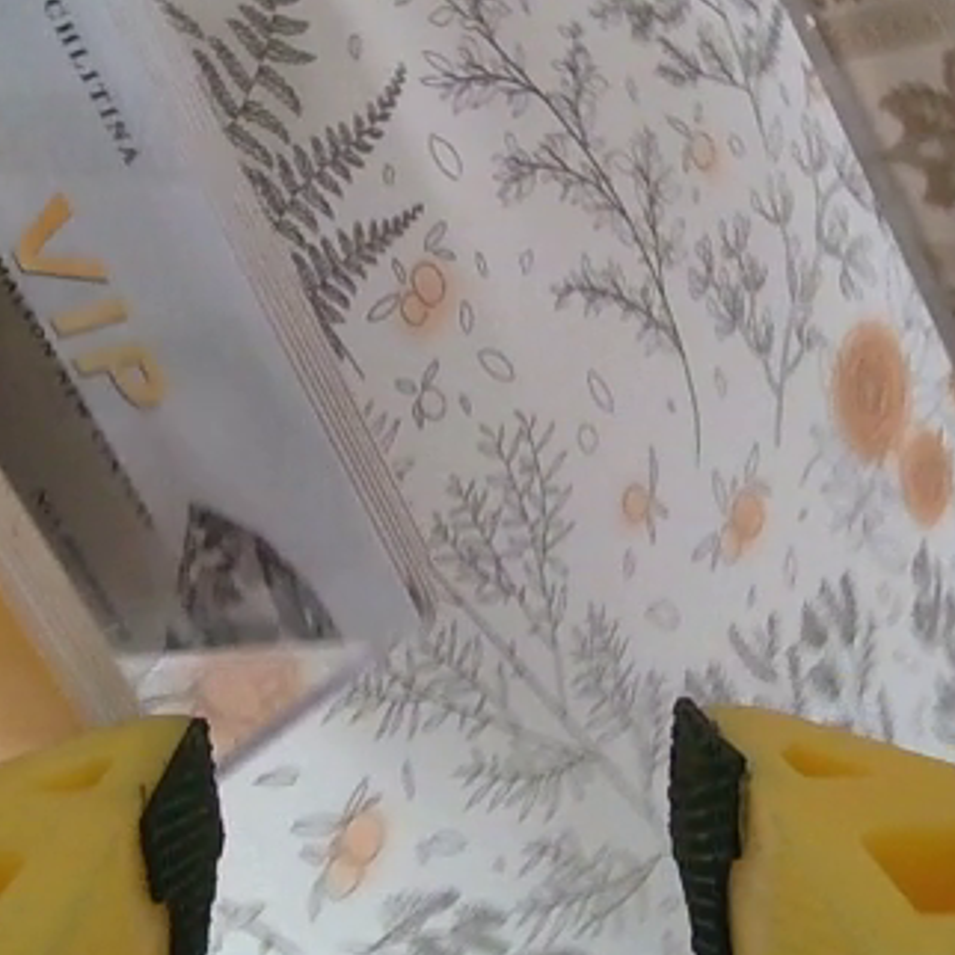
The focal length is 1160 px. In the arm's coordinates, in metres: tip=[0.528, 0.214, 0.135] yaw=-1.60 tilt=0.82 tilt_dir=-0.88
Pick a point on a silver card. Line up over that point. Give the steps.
Silver card: pixel (114, 283)
Where the gripper would land: (144, 650)
Error right in the image ≈ -0.011 m
Error up in the image ≈ 0.042 m
Image right, in the arm's axes = (cos(yaw), sin(yaw)) = (cos(-1.60), sin(-1.60)) = (-0.029, -1.000)
Image up, in the arm's axes = (-sin(yaw), cos(yaw)) = (1.000, -0.029)
Move = error right · image right + error up · image up = -0.011 · (-0.029, -1.000) + 0.042 · (1.000, -0.029) = (0.042, 0.010) m
Goal = tip + move = (0.528, 0.214) + (0.042, 0.010) = (0.570, 0.224) m
Distance to move = √(0.042² + 0.010²) = 0.043 m
Lined up before the move (within 0.02 m)? 0.043 ≥ 0.02, so no
